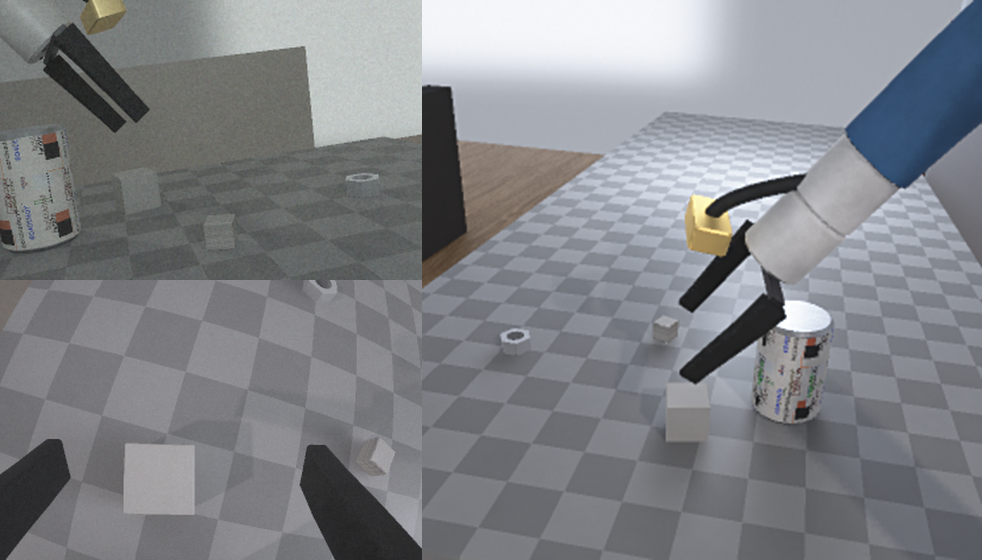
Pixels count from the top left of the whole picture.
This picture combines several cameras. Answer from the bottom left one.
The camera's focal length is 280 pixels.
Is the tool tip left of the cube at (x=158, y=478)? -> No
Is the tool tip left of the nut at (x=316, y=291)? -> Yes
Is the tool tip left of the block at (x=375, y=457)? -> Yes
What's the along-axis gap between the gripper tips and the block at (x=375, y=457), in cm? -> 9.1 cm
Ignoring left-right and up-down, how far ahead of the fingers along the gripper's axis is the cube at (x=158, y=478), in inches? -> 1.7 in
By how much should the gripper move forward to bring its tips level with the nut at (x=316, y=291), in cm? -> 19.2 cm
